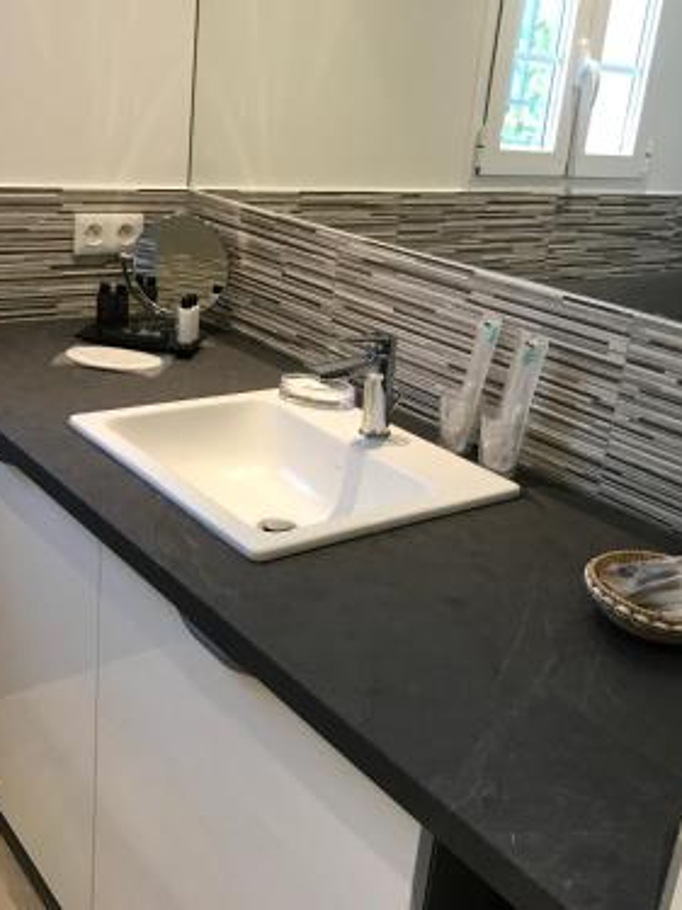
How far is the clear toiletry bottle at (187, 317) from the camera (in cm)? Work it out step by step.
Opposite edges: (188, 292), (186, 347)
True span across the line of sight ~ 10.3 cm
Span in the image = sqrt((188 - 186)**2 + (347 - 292)**2) = 55 px
Focal length ~ 990 px
Depth = focal length * true span / span in the image = 990 * 10.3 / 55 = 185.4 cm
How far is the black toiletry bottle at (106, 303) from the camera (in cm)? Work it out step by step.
Opposite edges: (105, 281), (105, 325)
True span across the line of sight ~ 8.5 cm
Span in the image = 325 - 281 = 44 px
Depth = focal length * true span / span in the image = 990 * 8.5 / 44 = 191.2 cm
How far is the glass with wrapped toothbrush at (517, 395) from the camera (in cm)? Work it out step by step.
Opposite edges: (528, 331), (491, 470)
True span across the line of sight ~ 20.1 cm
Span in the image = sqrt((528 - 491)**2 + (470 - 331)**2) = 144 px
Depth = focal length * true span / span in the image = 990 * 20.1 / 144 = 138.2 cm
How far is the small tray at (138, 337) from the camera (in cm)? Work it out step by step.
Opposite edges: (82, 327), (201, 346)
True span across the line of sight ~ 22.8 cm
Span in the image = sqrt((201 - 82)**2 + (346 - 327)**2) = 121 px
Depth = focal length * true span / span in the image = 990 * 22.8 / 121 = 186.5 cm
